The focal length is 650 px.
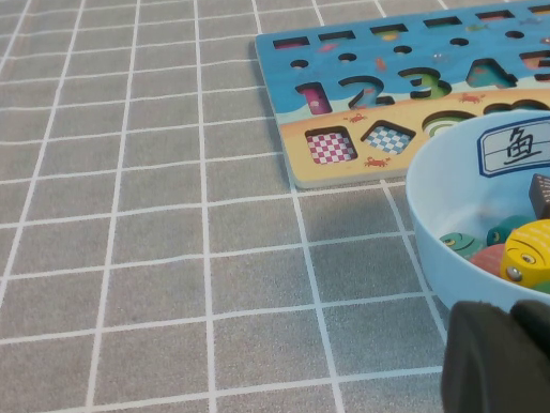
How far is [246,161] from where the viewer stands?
374mm

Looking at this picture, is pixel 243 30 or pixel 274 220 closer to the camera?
pixel 274 220

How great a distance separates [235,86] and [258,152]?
8.0 centimetres

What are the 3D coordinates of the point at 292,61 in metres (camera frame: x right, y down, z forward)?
(0.012, -0.100, 0.452)

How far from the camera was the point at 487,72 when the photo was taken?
0.43 m

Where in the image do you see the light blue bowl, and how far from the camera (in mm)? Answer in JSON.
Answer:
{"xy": [431, 235], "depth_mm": 249}

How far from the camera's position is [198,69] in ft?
1.52

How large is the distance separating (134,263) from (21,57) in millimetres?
260

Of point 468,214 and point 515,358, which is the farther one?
point 468,214

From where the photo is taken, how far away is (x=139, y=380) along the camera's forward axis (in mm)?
263

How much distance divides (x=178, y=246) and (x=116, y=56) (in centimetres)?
22.2

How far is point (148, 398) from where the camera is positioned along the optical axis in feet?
0.84

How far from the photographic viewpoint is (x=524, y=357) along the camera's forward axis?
91mm

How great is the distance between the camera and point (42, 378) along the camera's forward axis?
0.27m

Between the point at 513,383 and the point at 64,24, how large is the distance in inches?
20.71

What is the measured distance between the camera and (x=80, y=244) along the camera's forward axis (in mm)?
329

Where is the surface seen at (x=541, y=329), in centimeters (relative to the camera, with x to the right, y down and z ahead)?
(4.1, 1.9, 10.2)

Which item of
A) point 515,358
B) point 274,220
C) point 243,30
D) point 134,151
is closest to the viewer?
point 515,358
